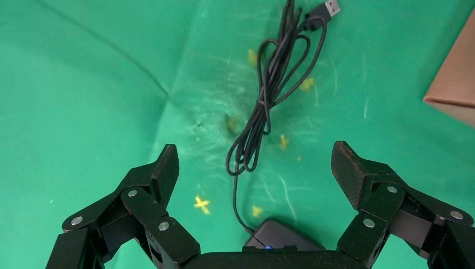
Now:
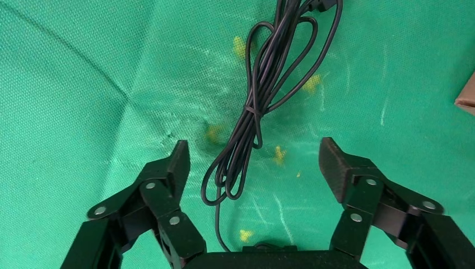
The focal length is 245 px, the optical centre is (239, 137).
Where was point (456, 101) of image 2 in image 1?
[424, 98]
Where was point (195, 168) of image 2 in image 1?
[217, 152]
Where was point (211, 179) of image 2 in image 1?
[230, 161]
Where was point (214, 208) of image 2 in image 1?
[232, 186]
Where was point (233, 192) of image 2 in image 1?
[247, 172]
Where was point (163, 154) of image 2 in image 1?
[193, 140]
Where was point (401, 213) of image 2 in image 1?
on the gripper
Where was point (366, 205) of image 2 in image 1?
on the gripper
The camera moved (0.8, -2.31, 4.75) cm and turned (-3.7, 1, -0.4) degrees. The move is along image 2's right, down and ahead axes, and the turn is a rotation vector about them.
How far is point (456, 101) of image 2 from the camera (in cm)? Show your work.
Same point in image 1: (424, 98)
Lens distortion: small
Corrected for the turn = (424, 98) rotated by (3.7, -1, 0.4) degrees = (420, 83)
Shift in x = 420 - 456 = -36 px
Pixels from centre = 420 - 239 = 181 px
Depth = (focal length · move right - pixels from centre · move ahead) / shift = (245 · 0.8 - 181 · 4.75) / (-36) = (196 - 859.75) / (-36) = -663.75 / (-36) = 18.4 cm
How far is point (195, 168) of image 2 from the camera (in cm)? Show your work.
Same point in image 1: (217, 152)
Lens distortion: small
Corrected for the turn = (217, 152) rotated by (3.7, -1, 0.4) degrees = (213, 136)
Shift in y = 136 - 168 = -32 px
Pixels from centre = 136 - 137 = -1 px
Depth = (focal length · move down - pixels from centre · move ahead) / shift = (245 · (-2.31) - (-1) · 4.75) / (-32) = (-565.95 - (-4.75)) / (-32) = -561.2 / (-32) = 17.5 cm
